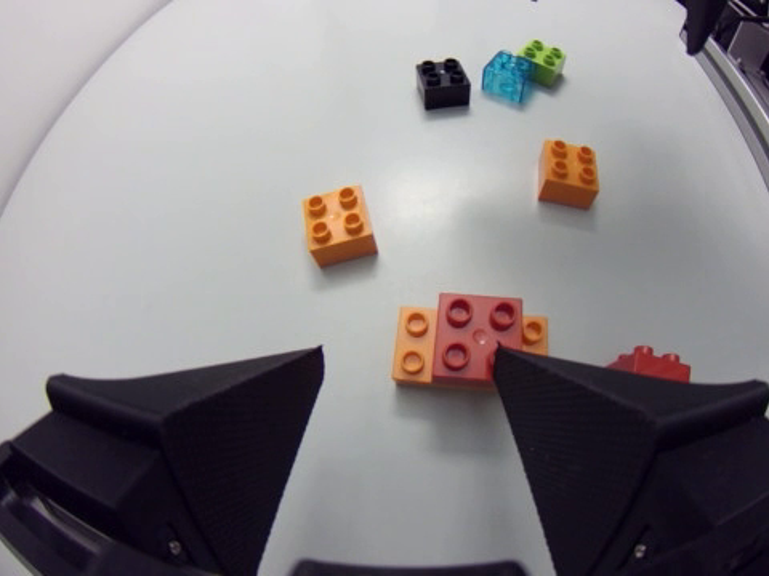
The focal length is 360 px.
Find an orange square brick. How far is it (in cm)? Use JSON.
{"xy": [417, 328], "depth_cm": 14.3}
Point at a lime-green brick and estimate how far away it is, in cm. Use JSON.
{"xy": [545, 55], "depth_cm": 22.4}
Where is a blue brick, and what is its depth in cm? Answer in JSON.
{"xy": [510, 69], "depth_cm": 22.2}
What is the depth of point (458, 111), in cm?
22.9
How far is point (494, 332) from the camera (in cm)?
12.5
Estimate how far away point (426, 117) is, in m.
0.227
